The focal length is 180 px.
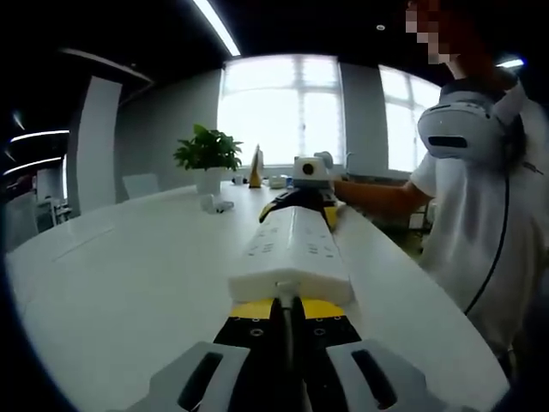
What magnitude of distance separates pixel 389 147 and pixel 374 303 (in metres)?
2.677

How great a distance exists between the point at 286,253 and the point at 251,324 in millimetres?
61

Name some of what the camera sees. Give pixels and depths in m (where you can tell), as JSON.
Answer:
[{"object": "white shirt", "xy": [480, 239]}, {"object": "small white charger", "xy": [214, 204]}, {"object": "potted plant", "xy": [208, 159], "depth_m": 0.814}, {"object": "white headset", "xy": [459, 129]}, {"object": "long white power strip", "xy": [296, 250], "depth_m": 0.136}, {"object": "white desk", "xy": [129, 275]}]

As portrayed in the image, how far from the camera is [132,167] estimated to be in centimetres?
240.9

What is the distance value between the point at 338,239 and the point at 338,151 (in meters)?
2.334

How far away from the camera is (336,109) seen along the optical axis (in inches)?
84.98

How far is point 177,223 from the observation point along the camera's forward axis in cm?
35.6

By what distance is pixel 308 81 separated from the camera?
81.92 inches

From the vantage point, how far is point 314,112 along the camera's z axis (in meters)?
2.197

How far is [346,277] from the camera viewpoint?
0.113 meters

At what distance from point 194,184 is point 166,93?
1731 mm

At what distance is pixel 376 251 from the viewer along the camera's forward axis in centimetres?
21.7

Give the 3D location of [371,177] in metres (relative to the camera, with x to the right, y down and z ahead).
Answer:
(1.205, -0.508, 2.228)

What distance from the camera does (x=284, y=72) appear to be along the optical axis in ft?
6.760

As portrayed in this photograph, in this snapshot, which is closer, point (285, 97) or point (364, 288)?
point (364, 288)

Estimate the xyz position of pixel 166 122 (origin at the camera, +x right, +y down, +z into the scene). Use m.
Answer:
(-1.839, -1.477, 2.211)

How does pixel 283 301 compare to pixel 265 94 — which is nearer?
pixel 283 301

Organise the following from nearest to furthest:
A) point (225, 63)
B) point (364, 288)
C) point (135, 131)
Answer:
1. point (364, 288)
2. point (225, 63)
3. point (135, 131)
